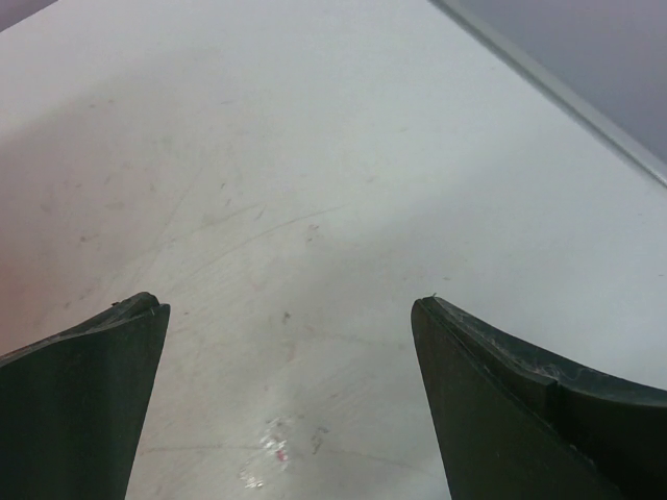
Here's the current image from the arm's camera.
Which is farther from the spot the photo was taken from, the surface at (539, 101) or the surface at (1, 365)?
=> the surface at (539, 101)
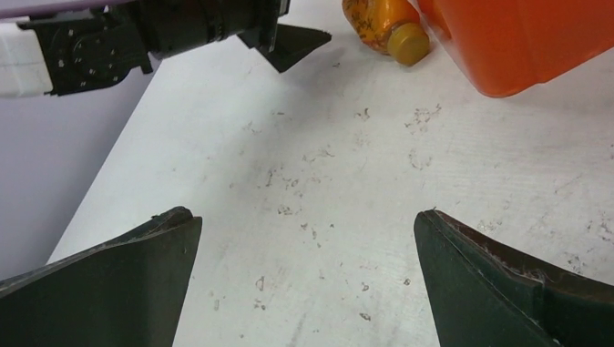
Which is farther from the spot the photo was taken from, the surface at (261, 251) or the surface at (144, 10)?
=> the surface at (261, 251)
